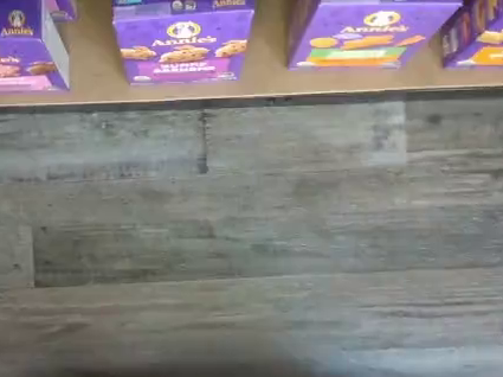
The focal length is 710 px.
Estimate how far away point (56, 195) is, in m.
0.969
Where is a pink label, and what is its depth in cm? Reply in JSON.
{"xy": [34, 82], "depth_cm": 85.2}
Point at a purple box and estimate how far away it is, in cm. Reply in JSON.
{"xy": [181, 29], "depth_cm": 72.5}
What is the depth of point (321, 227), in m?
0.947
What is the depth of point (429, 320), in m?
0.932
